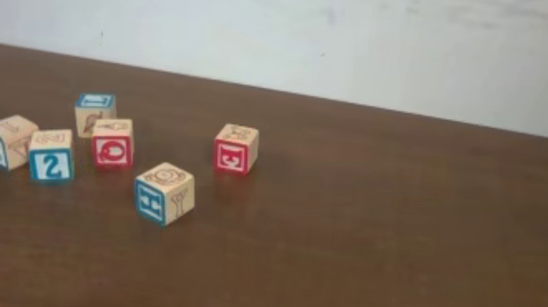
What's the range from the camera to the red-faced cube at (x=239, y=136)? Report lengths in cm. Answer in a sentence.
Answer: The image puts the red-faced cube at (x=239, y=136) at a depth of 46.4 cm.
Could you tell me the width of the red-faced cube at (x=239, y=136)? Report lengths in cm. Answer in a sentence.
Answer: The red-faced cube at (x=239, y=136) is roughly 3.7 cm across.
